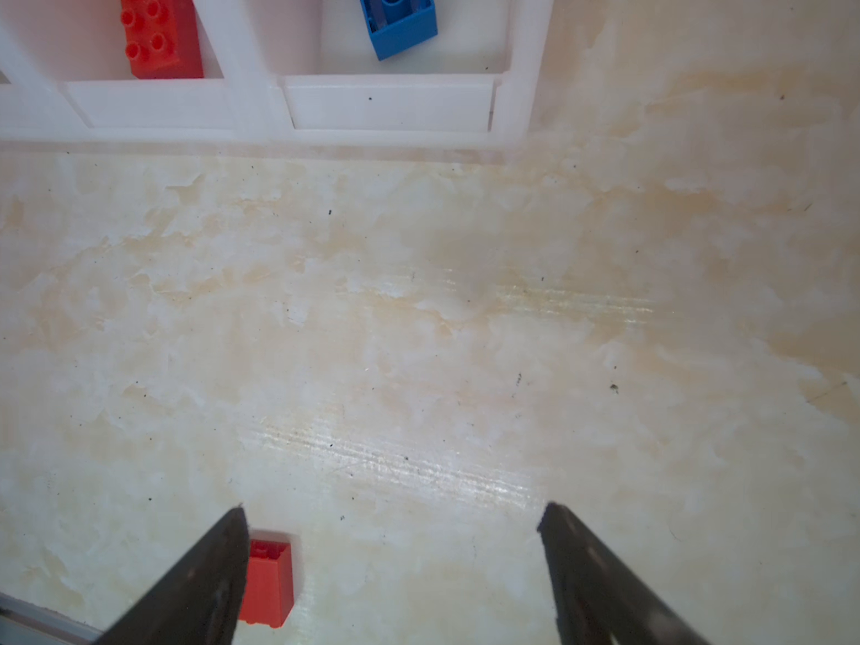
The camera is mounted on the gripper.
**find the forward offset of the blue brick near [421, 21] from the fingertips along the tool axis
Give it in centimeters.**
15.0 cm

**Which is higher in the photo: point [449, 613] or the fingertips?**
The fingertips

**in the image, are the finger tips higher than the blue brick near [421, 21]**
No

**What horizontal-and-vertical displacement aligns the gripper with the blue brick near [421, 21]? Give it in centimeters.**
Right 1.5 cm, up 12.5 cm

